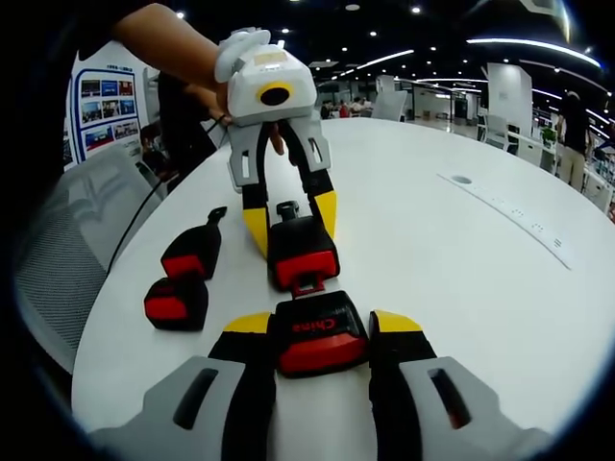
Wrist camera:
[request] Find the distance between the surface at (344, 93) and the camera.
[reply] 5.30 m.
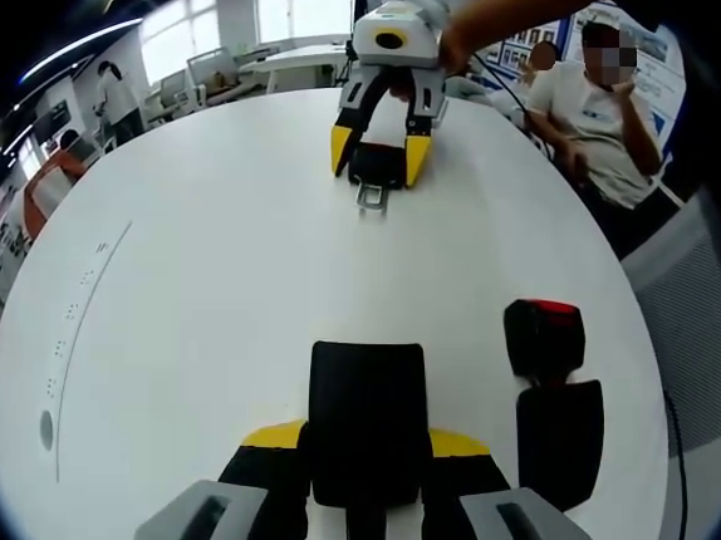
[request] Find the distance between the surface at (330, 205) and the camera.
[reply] 0.22 m.
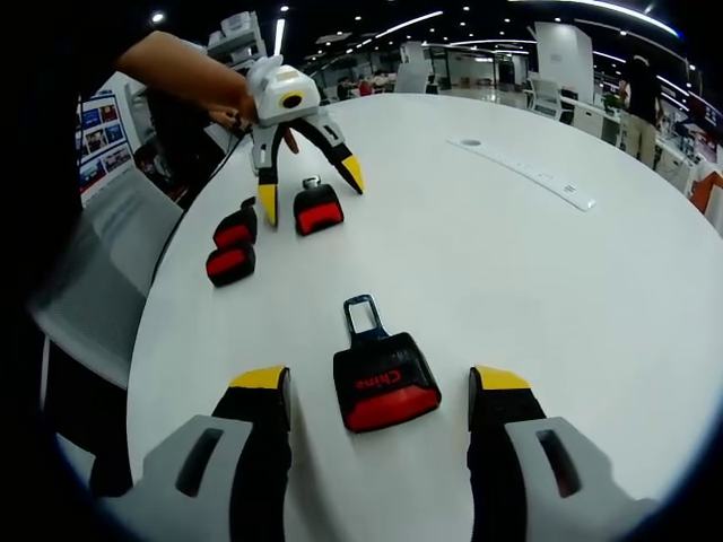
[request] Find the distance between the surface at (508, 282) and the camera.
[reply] 0.16 m.
